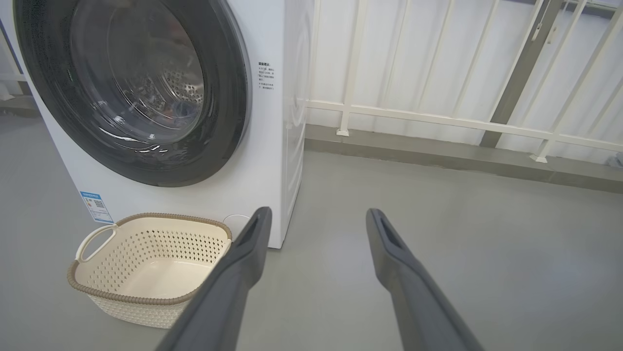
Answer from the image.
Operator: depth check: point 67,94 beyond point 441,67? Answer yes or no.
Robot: No
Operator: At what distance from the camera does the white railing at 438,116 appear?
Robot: Somewhere near 48.6 inches.
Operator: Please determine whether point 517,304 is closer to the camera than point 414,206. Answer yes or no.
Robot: Yes
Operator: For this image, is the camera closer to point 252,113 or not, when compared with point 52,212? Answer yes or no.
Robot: Yes
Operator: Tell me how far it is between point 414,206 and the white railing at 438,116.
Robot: Somewhere around 23.5 inches.
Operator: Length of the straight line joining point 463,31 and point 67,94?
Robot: 56.5 inches or so.
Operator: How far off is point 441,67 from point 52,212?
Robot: About 64.8 inches.
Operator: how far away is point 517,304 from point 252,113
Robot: Around 30.4 inches.
